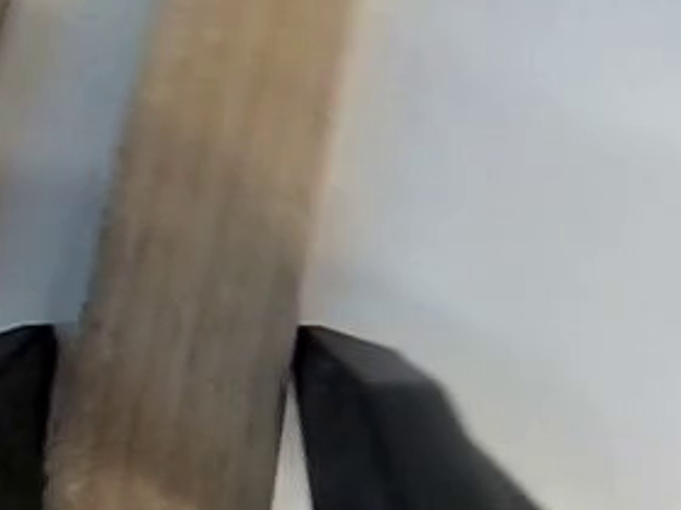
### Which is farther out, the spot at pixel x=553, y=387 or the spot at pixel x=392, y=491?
The spot at pixel x=553, y=387.

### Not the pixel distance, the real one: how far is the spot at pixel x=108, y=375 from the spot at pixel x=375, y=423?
3.3 cm.

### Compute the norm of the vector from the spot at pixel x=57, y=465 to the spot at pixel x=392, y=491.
3.9 cm.

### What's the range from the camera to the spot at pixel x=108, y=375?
8.4 cm.

